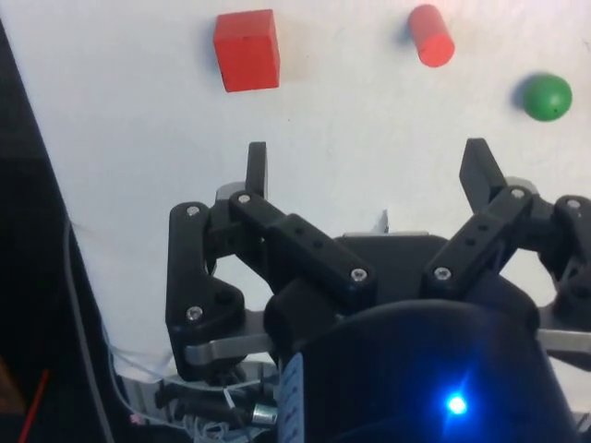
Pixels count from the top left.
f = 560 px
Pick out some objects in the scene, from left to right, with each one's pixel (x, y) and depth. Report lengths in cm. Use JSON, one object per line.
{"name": "red cube", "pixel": [245, 43], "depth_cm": 46.9}
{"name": "red cylinder", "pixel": [432, 40], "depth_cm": 45.6}
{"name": "green ball", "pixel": [547, 97], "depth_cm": 52.0}

